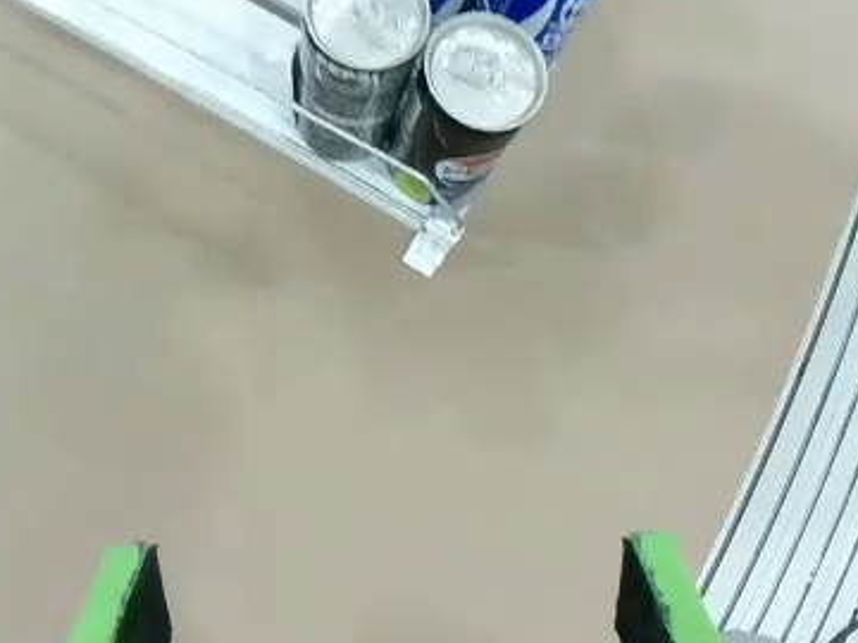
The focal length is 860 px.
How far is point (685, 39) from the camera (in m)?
0.508
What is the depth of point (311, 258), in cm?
44.5
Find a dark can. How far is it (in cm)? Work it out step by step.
Position in the image: (482, 79)
Endpoints: (421, 67), (511, 136)
Apparent size = sqrt((511 - 421)^2 + (136 - 67)^2) = 113 px
Physical size: about 4.6 cm
Distance = focal length * physical size / apparent size = 860 * 4.6 / 113 = 35.0 cm
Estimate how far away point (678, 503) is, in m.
0.453
